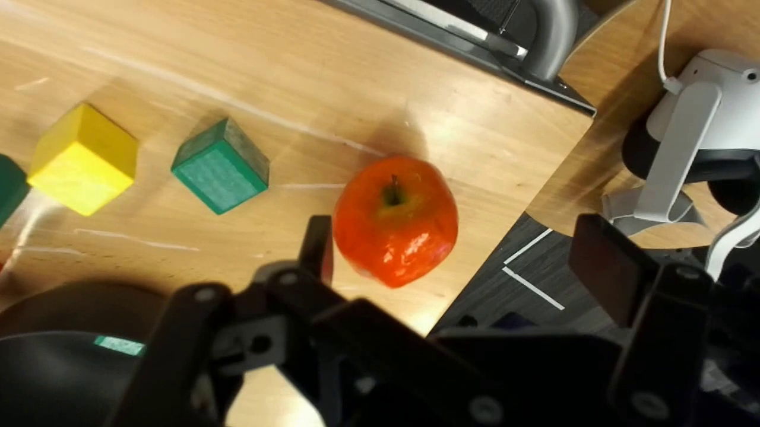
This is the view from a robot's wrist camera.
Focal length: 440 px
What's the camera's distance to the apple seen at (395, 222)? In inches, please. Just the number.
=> 9.5
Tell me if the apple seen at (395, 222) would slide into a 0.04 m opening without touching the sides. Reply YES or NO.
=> NO
